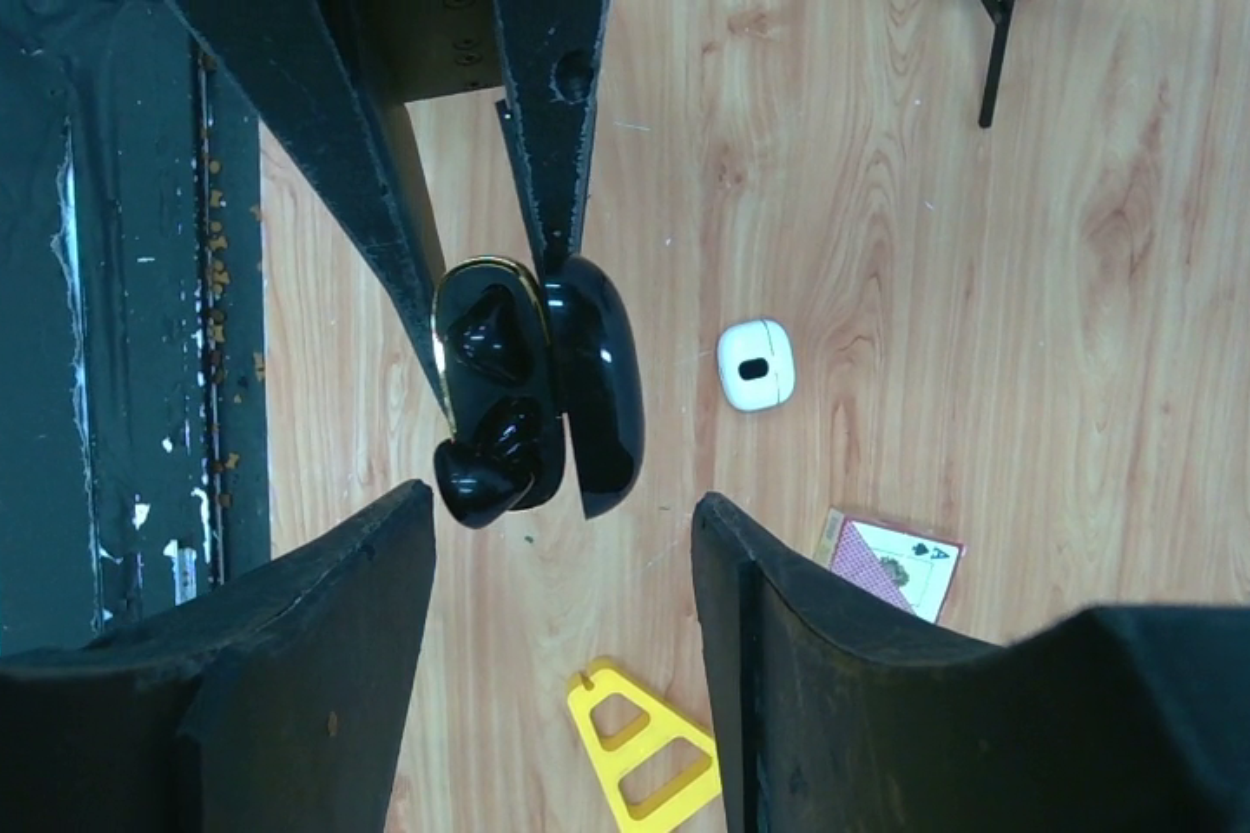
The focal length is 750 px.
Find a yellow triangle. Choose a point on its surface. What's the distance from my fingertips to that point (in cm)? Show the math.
Where the fingertips would meet: at (561, 502), depth ≈ 14.9 cm
Yellow triangle: at (622, 750), depth ≈ 48.0 cm
Ahead = object depth - fingertip depth = 48.0 - 14.9 = 33.1 cm
Right of the fingertips ≈ 2.6 cm
Down from the fingertips ≈ 20.1 cm
Distance = √(ahead² + right² + down²) = √(33.1² + 2.6² + 20.1²) = 38.8 cm
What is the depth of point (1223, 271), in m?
0.518
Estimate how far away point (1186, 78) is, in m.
0.495
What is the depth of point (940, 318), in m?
0.491
